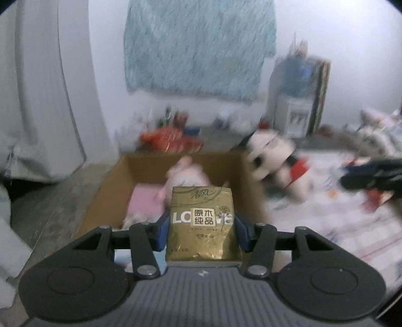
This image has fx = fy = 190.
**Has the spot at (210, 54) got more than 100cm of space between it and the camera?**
Yes.

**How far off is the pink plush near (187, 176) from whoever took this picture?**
37cm.

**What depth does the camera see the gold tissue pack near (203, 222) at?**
12cm.

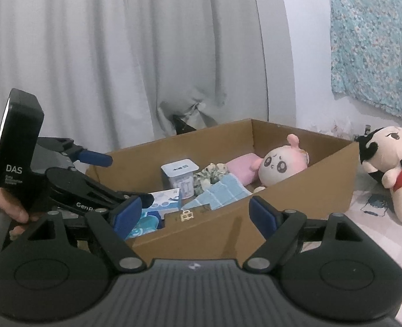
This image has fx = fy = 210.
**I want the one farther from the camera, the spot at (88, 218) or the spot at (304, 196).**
The spot at (304, 196).

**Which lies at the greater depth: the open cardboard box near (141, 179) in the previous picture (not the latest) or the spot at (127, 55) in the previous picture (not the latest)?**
The spot at (127, 55) in the previous picture (not the latest).

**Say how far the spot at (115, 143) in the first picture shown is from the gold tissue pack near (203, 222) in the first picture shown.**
154cm.

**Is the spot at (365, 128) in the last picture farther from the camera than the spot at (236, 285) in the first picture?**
Yes.

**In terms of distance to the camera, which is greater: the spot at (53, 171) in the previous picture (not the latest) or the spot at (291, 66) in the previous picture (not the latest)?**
The spot at (291, 66) in the previous picture (not the latest).

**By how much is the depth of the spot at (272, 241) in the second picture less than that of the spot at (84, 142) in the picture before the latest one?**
128cm.

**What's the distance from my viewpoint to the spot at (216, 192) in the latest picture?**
36cm.

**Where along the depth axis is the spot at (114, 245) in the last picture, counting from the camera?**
7cm.

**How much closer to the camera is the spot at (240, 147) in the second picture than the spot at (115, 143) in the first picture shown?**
98cm.

